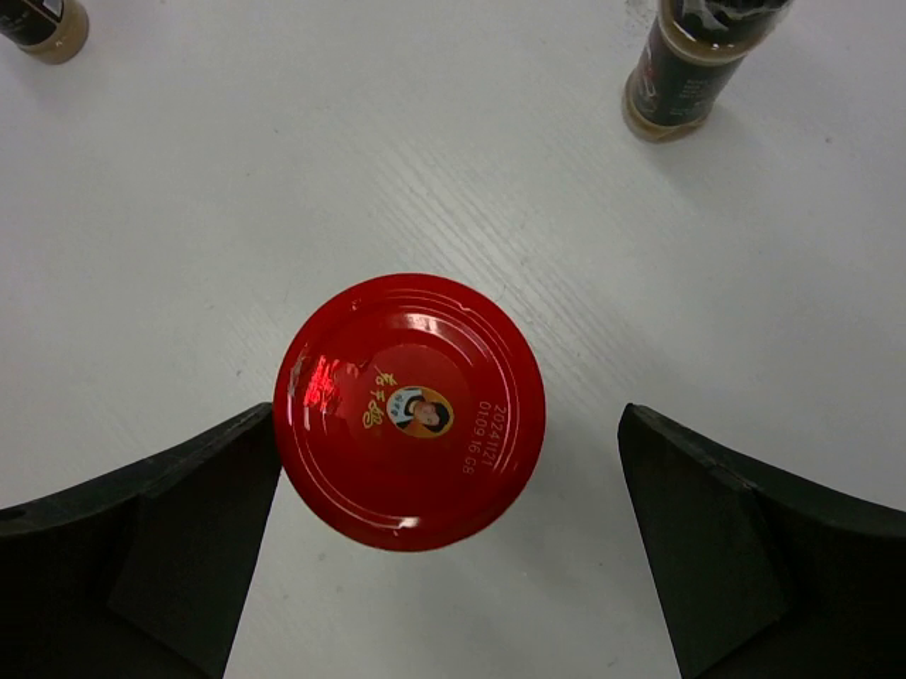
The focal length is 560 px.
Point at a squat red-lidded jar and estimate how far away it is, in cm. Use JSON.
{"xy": [411, 395], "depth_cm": 12.7}
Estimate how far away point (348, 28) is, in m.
0.284
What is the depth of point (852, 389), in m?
0.240
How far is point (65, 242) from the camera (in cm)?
29.4
